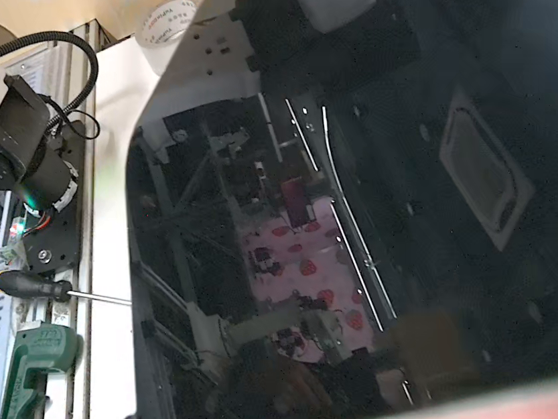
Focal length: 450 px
What is the distance between the camera and the spot at (55, 342)? Give it in centimetres. A rough figure will do. Answer in JSON.
Answer: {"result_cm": 38}
Tell me the distance from the viewpoint to the spot at (75, 137). Give it in centimetres. A rough figure will do. Answer in JSON.
Answer: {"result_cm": 52}
In this image, which is closer: the spot at (30, 305) or the spot at (96, 411)? Answer in JSON.
Answer: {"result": "spot at (96, 411)"}
Give me the depth of the spot at (69, 221). Give it in centimetres. A rough figure will do. Answer in JSON.
Answer: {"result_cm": 46}
How far away from the viewer does the spot at (15, 325) sit? Give it in centimetres. A rough figure will do. Answer in JSON.
Answer: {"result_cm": 42}
